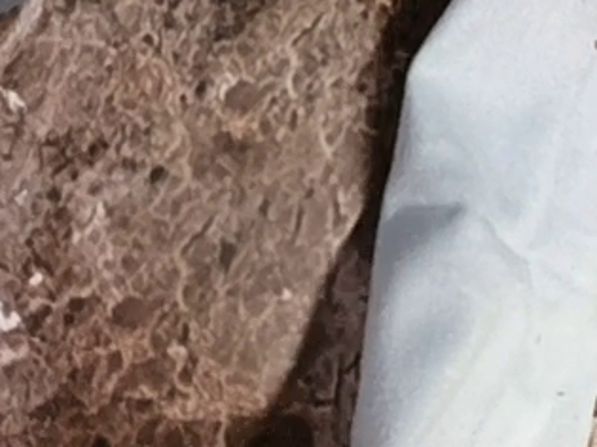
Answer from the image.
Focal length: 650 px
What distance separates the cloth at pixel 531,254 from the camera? The cloth at pixel 531,254 sits about 118 mm away.
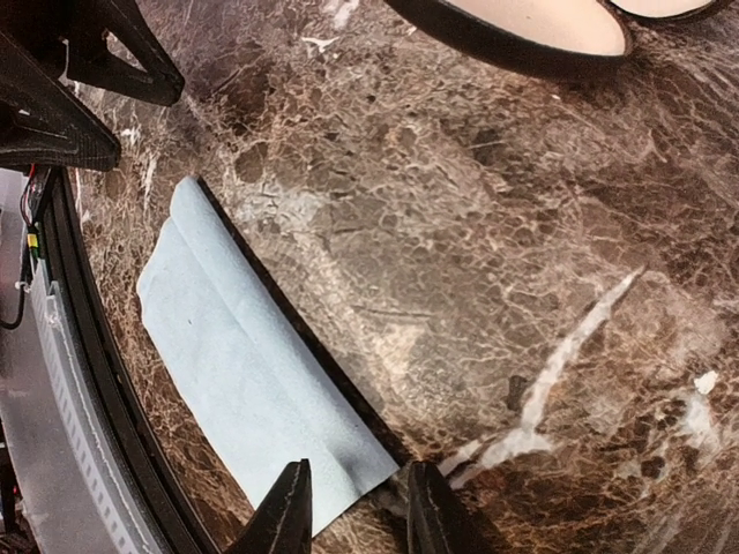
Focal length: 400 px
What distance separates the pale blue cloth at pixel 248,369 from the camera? The pale blue cloth at pixel 248,369 sits about 128 mm away.
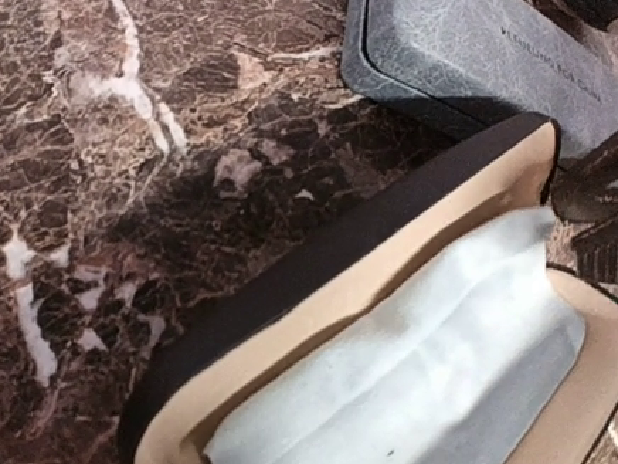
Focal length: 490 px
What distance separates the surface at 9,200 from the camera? The surface at 9,200 sits about 111 mm away.
